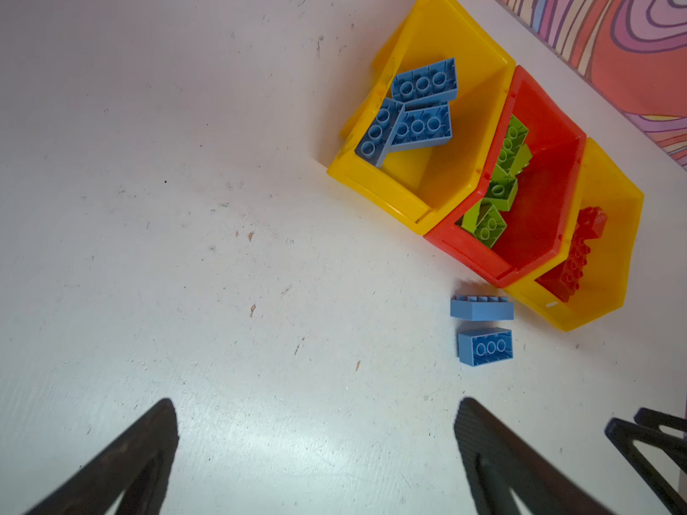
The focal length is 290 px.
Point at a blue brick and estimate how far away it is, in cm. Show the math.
Location: (424, 127)
Edges: (415, 109), (421, 147)
Apparent span = √((421 − 415)² + (147 − 109)²) = 38 px
True span ≈ 3.8 cm
Distance = focal length × true span ÷ apparent span = 290 × 3.8 ÷ 38 = 29.0 cm
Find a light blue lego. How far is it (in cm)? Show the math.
Location: (484, 346)
Edges: (482, 329), (487, 363)
Apparent span = √((487 − 482)² + (363 − 329)²) = 34 px
True span ≈ 3.8 cm
Distance = focal length × true span ÷ apparent span = 290 × 3.8 ÷ 34 = 32.4 cm
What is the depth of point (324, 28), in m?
0.306
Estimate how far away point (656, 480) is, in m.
0.198
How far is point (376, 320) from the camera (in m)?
0.309
